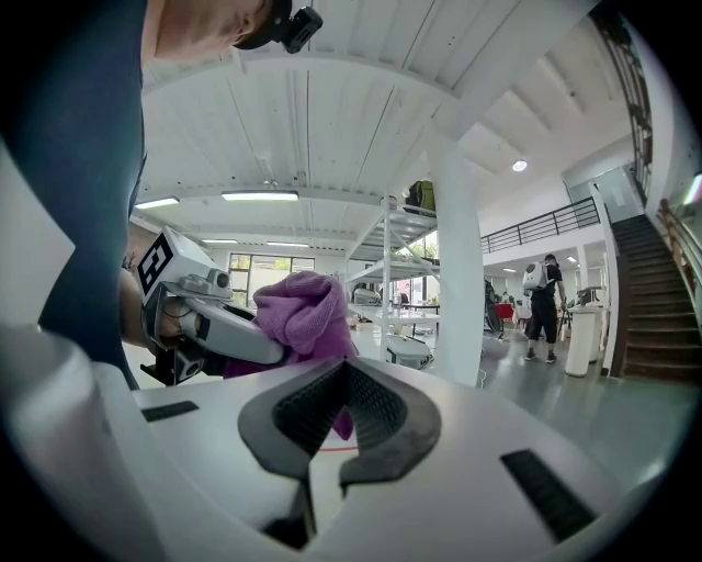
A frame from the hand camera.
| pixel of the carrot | Not in frame |
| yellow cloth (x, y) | Can't see any yellow cloth |
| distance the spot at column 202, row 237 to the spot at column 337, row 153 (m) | 5.1 |
